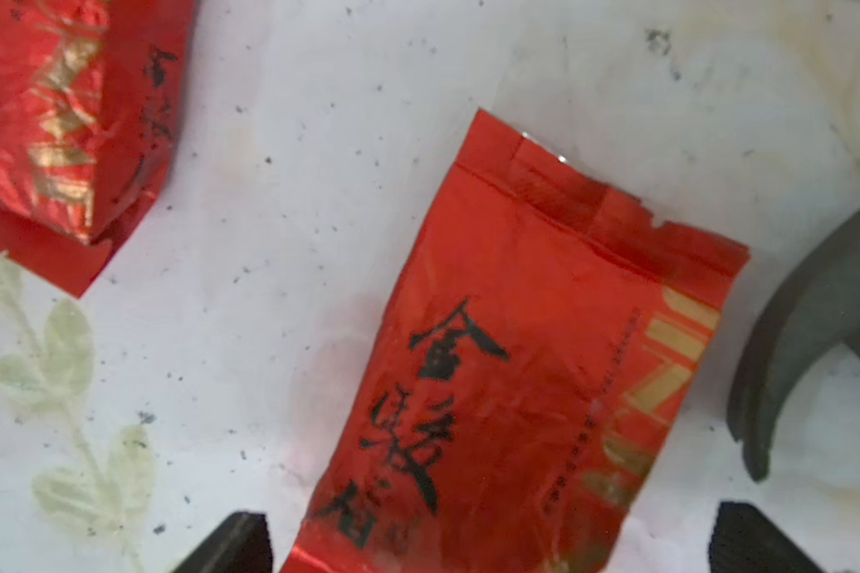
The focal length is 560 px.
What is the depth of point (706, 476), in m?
0.12
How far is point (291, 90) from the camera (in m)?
0.12
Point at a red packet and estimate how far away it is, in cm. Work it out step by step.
Location: (551, 319)
Opposite edges: (367, 368), (633, 498)
Size in pixels = √((633 - 367)² + (498 - 368)²) = 296 px
Physical size ≈ 5.0 cm
Distance from the camera = focal length · physical size / size in pixels = 560 · 5.0 / 296 = 9.5 cm
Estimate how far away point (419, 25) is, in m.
0.11
